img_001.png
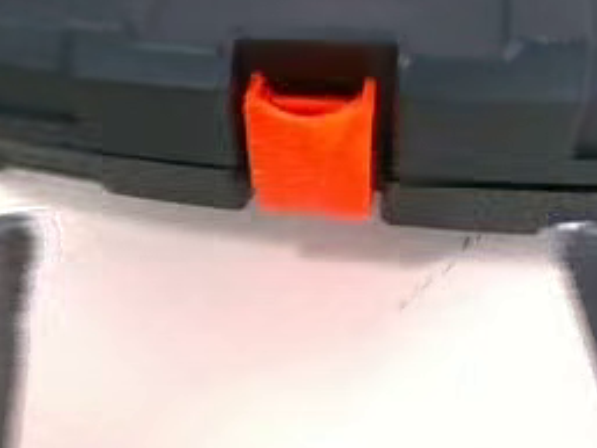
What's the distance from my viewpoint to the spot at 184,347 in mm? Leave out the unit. 214
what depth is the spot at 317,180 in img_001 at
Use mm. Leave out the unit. 195
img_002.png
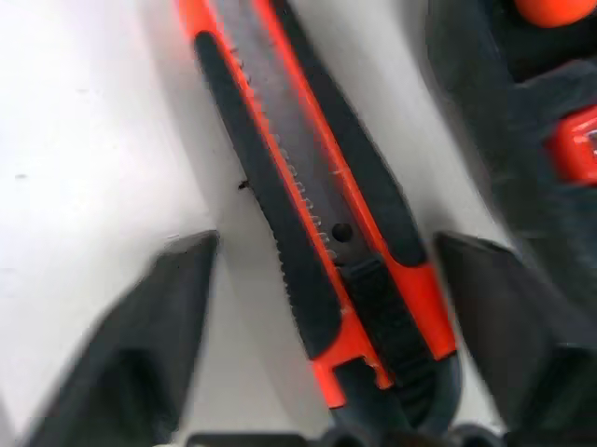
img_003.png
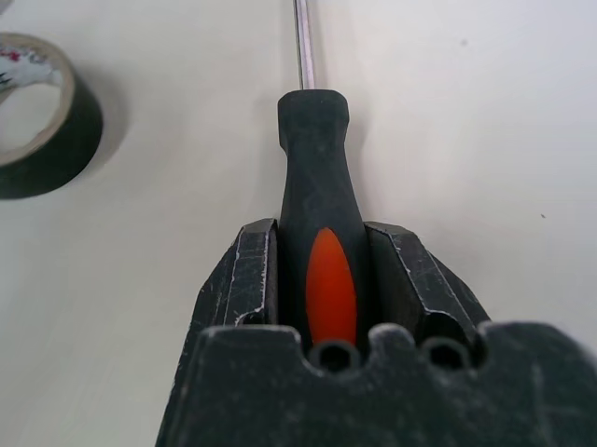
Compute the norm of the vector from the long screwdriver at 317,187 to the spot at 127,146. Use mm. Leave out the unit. 64
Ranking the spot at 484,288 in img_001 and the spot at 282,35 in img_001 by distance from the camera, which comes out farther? spot at 484,288 in img_001
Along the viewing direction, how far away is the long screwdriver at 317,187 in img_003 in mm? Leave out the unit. 96
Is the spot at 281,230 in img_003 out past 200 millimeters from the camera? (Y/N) N
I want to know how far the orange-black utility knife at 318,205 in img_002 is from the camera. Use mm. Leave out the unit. 92
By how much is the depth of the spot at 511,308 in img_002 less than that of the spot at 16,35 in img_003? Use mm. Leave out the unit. 35
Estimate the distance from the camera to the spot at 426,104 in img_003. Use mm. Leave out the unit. 119
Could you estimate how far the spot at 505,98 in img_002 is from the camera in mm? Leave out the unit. 89
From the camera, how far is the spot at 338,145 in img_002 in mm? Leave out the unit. 93
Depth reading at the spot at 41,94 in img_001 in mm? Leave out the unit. 197
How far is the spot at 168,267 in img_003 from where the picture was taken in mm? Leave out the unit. 101
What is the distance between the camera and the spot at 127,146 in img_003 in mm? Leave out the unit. 117
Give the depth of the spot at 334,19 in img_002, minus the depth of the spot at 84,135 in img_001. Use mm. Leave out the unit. -97
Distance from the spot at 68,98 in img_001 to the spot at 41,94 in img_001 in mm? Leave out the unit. 7
